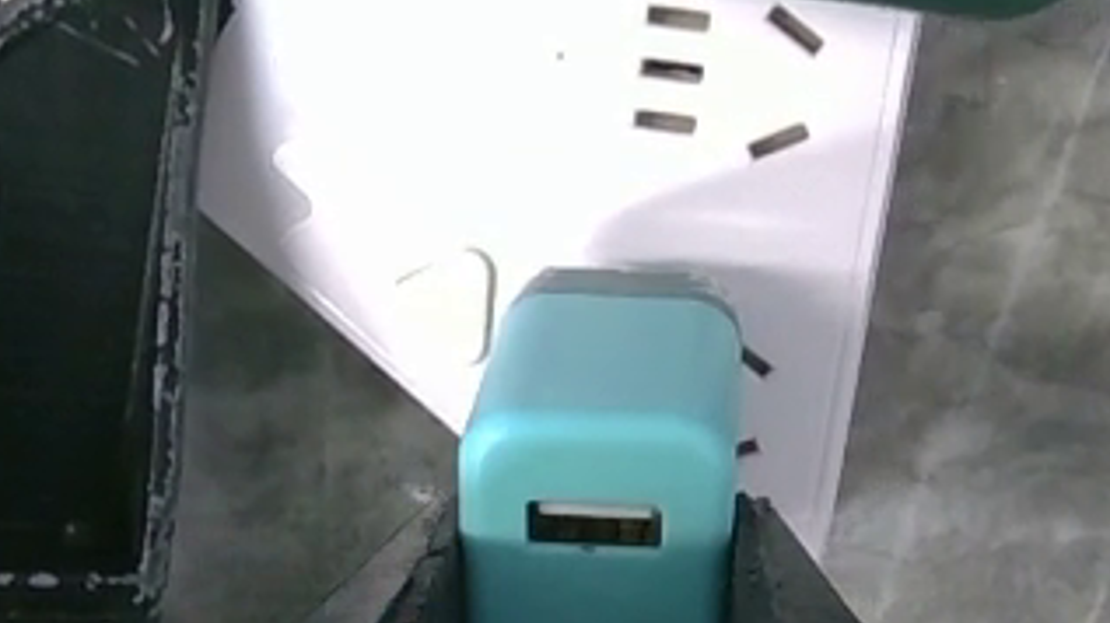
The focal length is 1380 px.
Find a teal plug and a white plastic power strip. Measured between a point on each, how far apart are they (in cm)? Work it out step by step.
Teal plug: at (607, 414), depth ≈ 12.6 cm
White plastic power strip: at (446, 117), depth ≈ 17.7 cm
Offset in the image plane ≈ 4.3 cm
Depth offset = 17.7 - 12.6 = 5.1 cm
Distance = √(offset in the image plane² + depth offset²) = √(4.3² + 5.1²) = 6.7 cm
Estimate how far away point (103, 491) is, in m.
0.164
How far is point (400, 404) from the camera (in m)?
0.232
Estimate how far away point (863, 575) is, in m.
0.216
